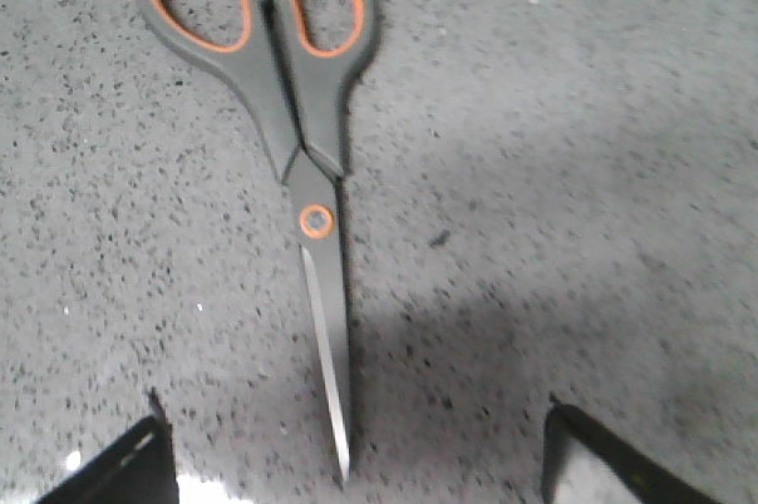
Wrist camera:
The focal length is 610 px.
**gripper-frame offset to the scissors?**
left: 2.1 cm / up: 6.2 cm / forward: 11.8 cm

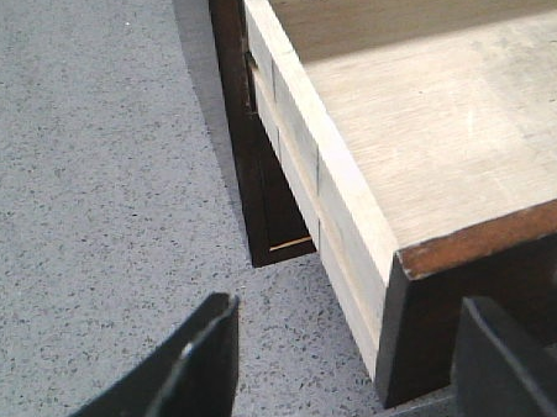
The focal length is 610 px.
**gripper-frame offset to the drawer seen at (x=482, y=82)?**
right: 6.9 cm / up: 0.4 cm / forward: 20.2 cm

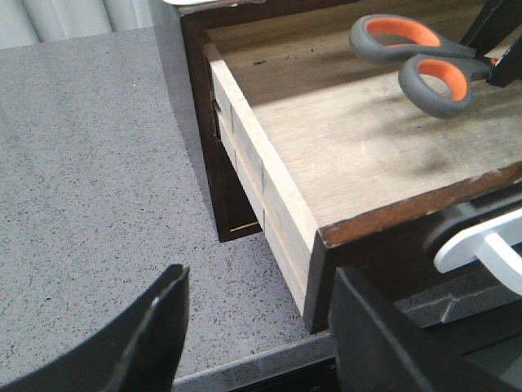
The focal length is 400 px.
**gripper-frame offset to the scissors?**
right: 12.2 cm / up: 5.1 cm / forward: 15.5 cm

